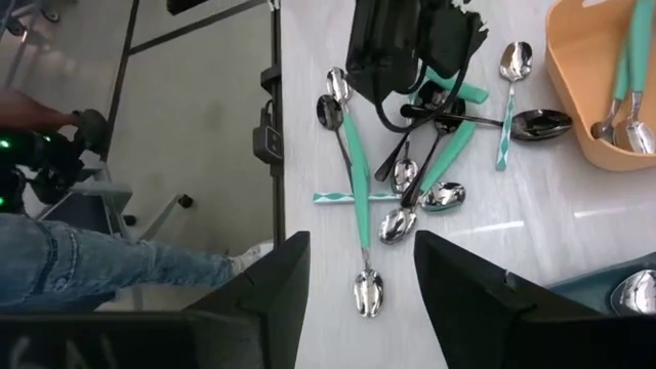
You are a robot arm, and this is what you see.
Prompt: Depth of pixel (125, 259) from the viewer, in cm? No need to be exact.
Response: 91 centimeters

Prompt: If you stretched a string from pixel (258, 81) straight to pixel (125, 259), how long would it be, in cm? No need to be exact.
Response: 115 centimeters

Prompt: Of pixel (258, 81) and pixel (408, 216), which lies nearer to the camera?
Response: pixel (408, 216)

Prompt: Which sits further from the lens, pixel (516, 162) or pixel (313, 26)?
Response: pixel (313, 26)

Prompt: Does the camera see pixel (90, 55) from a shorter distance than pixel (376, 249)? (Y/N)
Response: N

